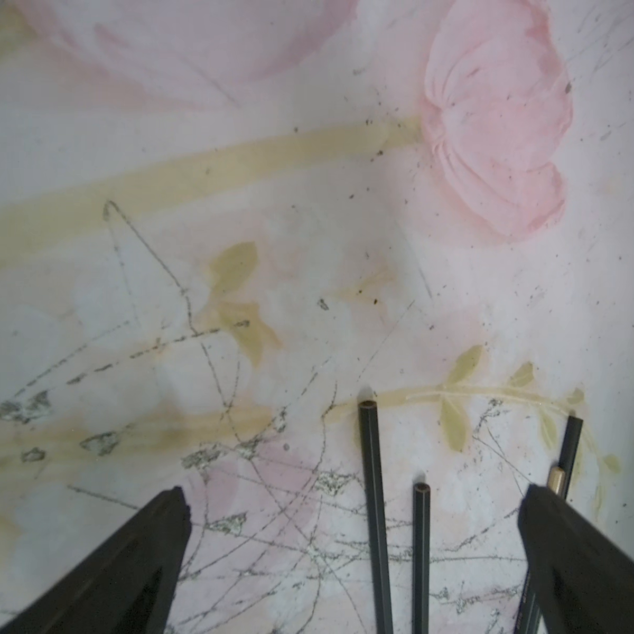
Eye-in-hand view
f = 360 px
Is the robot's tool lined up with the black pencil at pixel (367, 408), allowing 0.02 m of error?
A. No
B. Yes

B

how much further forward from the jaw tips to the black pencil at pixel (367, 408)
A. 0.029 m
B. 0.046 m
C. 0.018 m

B

